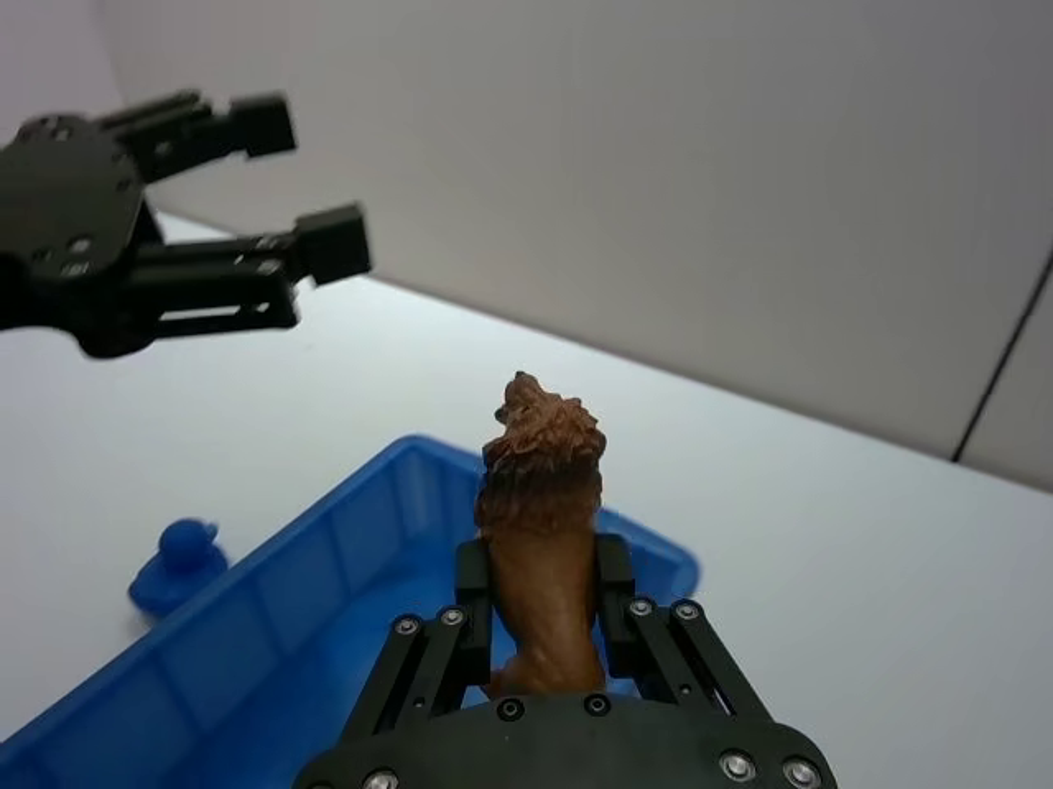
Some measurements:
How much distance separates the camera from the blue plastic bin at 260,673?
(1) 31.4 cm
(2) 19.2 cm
(1)
